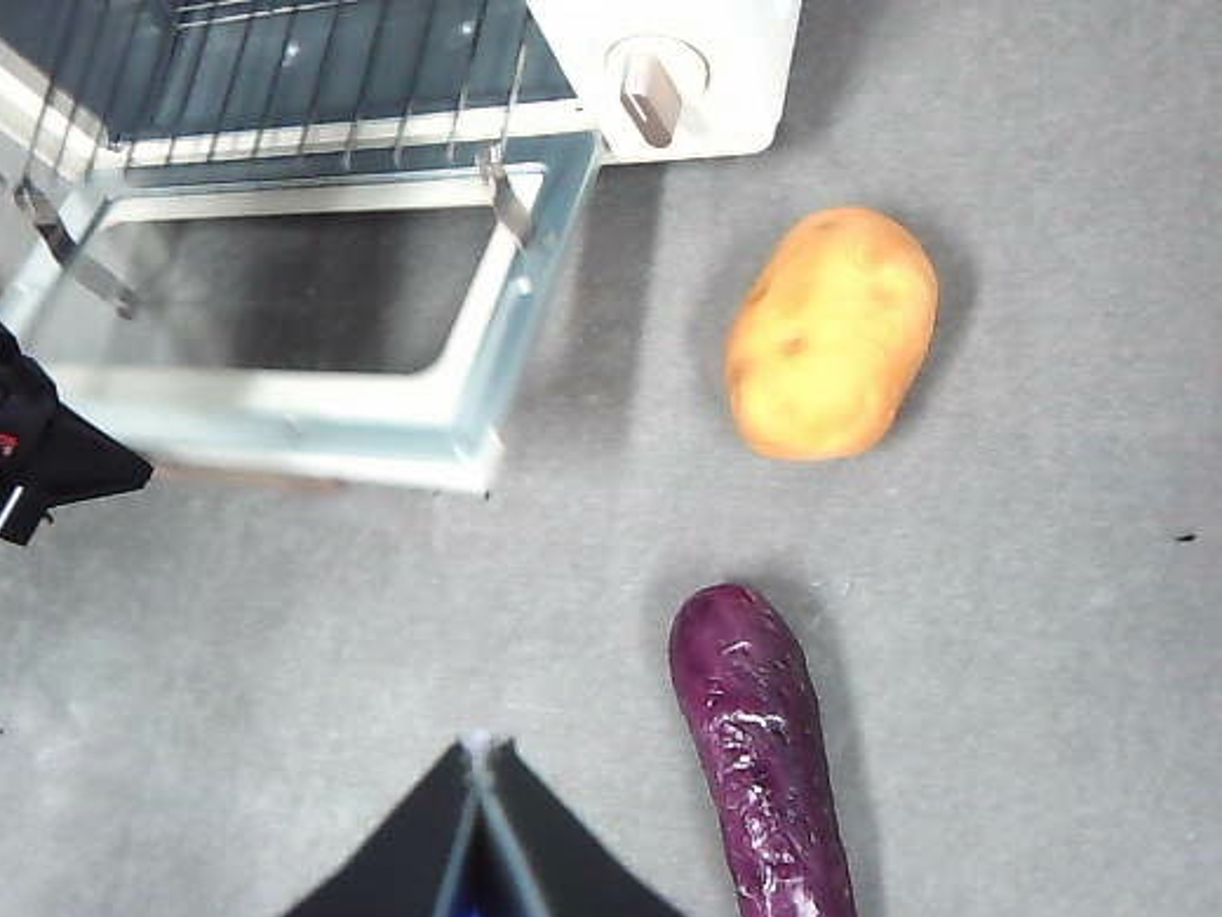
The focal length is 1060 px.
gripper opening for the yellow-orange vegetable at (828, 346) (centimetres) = 6.3
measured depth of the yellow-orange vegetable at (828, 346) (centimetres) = 34.7
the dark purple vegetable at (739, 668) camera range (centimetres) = 34.4
